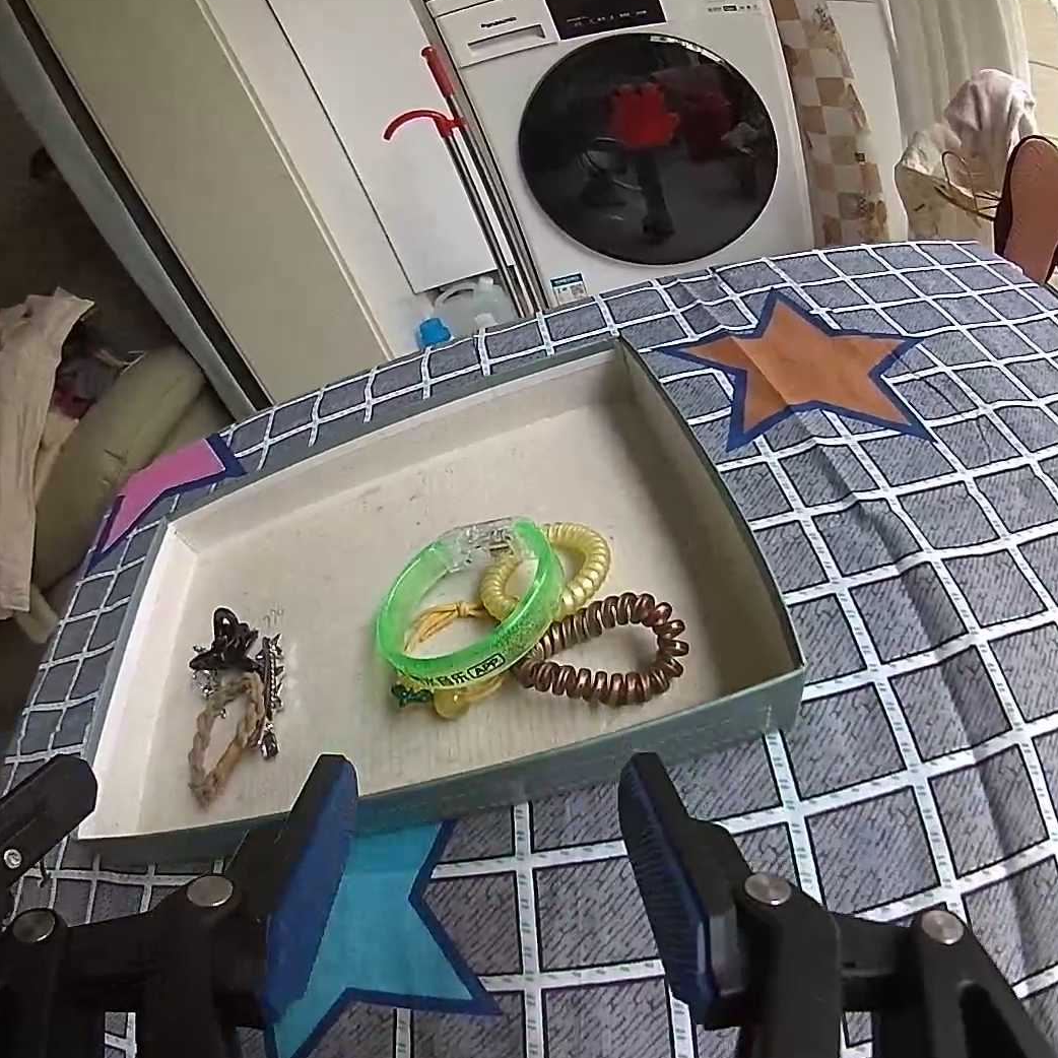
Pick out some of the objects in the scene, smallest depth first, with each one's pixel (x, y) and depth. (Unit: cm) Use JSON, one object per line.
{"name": "brown spiral hair tie", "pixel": [537, 671], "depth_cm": 20.4}
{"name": "yellow spiral hair tie", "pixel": [593, 551], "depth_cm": 23.5}
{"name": "braided tan bracelet", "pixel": [206, 788], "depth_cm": 24.4}
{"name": "green plastic bracelet", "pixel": [470, 545], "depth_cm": 25.0}
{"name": "black hair claw clip", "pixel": [230, 648], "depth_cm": 27.5}
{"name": "red handled mop", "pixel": [451, 126], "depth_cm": 75.2}

